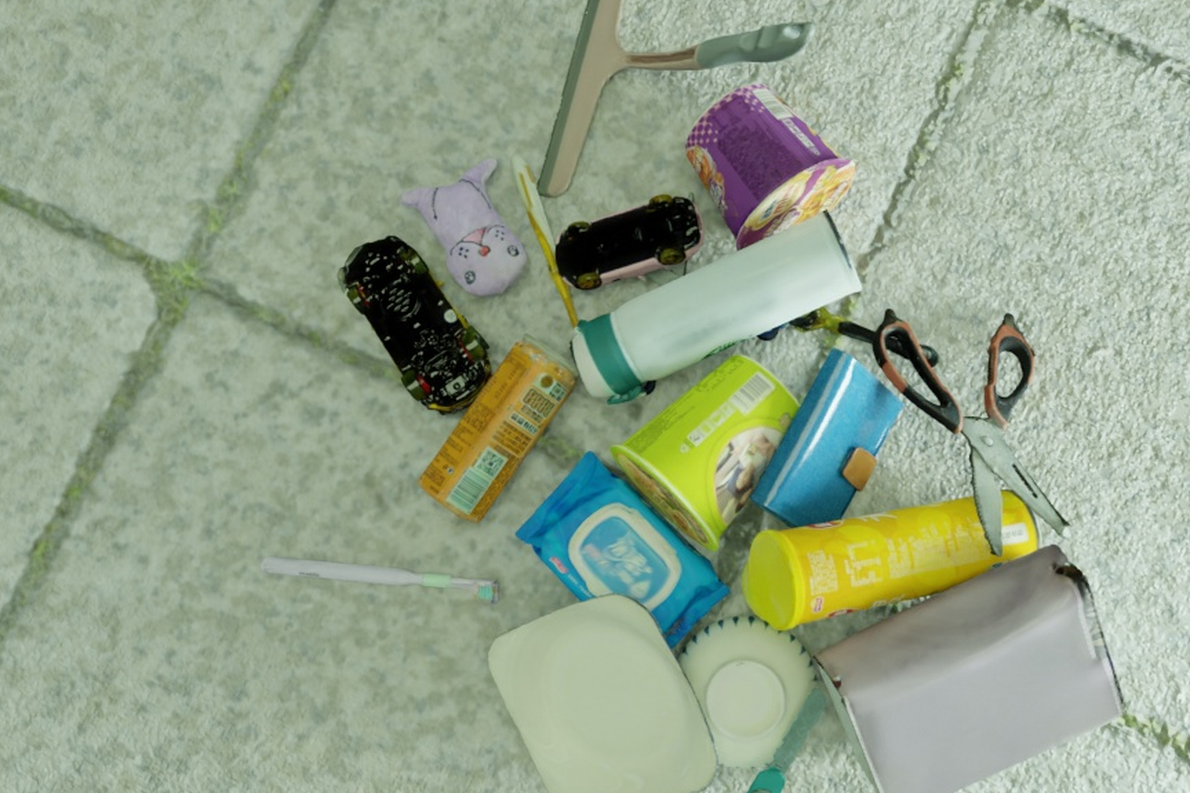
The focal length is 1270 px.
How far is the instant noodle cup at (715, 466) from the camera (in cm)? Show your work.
Edge pixels: (782, 383), (656, 511)
Actual span ≈ 13.8 cm
Apparent span = sqrt((782 - 656)^2 + (511 - 383)^2) = 180 px
Depth = focal length * actual span / apparent span = 1270 * 13.8 / 180 = 97.4 cm
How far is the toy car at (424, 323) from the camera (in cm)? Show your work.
Edge pixels: (354, 249), (472, 402)
Actual span ≈ 15.4 cm
Apparent span = sqrt((472 - 354)^2 + (402 - 249)^2) = 193 px
Depth = focal length * actual span / apparent span = 1270 * 15.4 / 193 = 101.3 cm
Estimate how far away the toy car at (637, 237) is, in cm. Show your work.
Edge pixels: (555, 262), (700, 220)
Actual span ≈ 11.9 cm
Apparent span = sqrt((700 - 555)^2 + (262 - 220)^2) = 151 px
Depth = focal length * actual span / apparent span = 1270 * 11.9 / 151 = 100.1 cm
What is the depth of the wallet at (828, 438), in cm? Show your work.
Edge pixels: (871, 373), (788, 525)
Actual span ≈ 13.3 cm
Apparent span = sqrt((871 - 788)^2 + (525 - 373)^2) = 173 px
Depth = focal length * actual span / apparent span = 1270 * 13.3 / 173 = 97.6 cm
